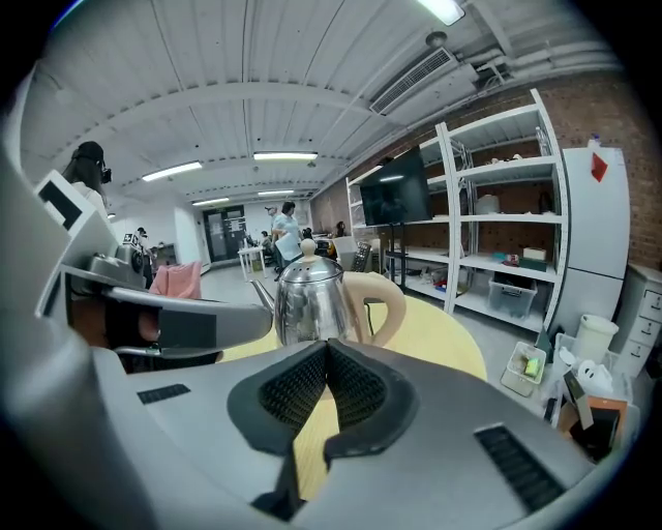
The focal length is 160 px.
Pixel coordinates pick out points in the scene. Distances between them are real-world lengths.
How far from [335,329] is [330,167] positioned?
4.929 m

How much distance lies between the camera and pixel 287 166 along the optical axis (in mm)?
3779

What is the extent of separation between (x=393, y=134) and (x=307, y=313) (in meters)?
3.200

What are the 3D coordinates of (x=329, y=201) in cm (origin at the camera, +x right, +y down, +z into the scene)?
(3.7, -204.0, 518.3)

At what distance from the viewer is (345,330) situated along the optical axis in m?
0.199

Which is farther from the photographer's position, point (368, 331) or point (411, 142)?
point (411, 142)

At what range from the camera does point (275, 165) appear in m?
3.595

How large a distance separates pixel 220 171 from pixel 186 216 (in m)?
2.243

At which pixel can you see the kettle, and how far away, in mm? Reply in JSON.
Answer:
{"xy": [311, 301], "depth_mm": 188}

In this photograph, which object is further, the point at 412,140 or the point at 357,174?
the point at 357,174

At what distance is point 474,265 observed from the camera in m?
1.148

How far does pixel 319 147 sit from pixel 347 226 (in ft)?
7.150

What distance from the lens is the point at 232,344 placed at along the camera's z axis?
8.1 centimetres

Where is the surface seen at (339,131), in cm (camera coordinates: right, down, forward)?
(22.2, -248.7, 251.9)

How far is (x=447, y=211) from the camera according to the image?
1805 millimetres

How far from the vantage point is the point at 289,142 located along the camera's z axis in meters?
2.655

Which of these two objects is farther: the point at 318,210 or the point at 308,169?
the point at 318,210

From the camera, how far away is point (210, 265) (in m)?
4.899
